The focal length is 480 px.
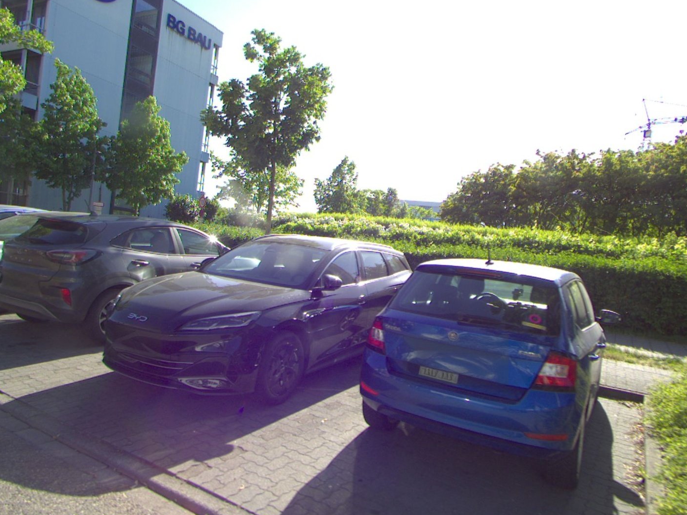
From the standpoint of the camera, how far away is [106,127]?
36.5 metres

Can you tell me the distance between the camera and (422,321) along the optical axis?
3450 mm

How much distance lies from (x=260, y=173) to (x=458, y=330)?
8.46 m

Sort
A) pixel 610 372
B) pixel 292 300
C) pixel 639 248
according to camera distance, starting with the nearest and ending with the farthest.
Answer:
pixel 292 300 < pixel 610 372 < pixel 639 248

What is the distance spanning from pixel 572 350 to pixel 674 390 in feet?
10.1

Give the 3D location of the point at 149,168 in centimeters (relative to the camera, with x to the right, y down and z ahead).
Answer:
(-1374, -606, 3434)

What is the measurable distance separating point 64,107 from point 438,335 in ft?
102

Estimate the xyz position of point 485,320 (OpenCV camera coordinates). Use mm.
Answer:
(956, 407, 3253)

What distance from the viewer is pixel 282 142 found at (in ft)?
38.3

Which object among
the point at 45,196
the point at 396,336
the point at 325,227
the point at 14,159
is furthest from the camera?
the point at 45,196

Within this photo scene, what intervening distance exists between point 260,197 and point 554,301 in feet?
77.8

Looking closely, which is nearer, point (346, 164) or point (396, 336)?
point (396, 336)

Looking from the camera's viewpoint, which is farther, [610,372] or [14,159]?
[14,159]

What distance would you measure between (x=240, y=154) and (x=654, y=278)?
9373 mm

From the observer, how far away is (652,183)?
21.9 m

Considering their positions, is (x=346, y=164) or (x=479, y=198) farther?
(x=346, y=164)

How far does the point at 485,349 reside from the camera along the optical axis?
125 inches

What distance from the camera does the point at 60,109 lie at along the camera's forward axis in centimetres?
2864

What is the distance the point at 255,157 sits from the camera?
410 inches

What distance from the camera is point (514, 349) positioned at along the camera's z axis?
3.09m

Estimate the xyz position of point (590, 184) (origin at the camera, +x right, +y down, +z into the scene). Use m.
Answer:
(11.73, -3.32, 22.95)

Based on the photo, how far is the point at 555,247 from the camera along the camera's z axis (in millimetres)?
15284

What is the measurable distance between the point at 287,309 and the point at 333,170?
30.8m
